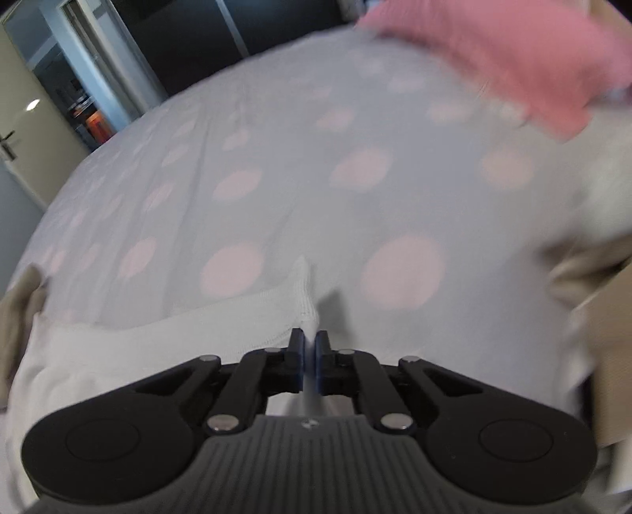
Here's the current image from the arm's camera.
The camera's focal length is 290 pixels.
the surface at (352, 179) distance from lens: 25.4 cm
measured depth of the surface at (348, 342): 17.4 cm
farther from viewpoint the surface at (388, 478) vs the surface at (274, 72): the surface at (274, 72)
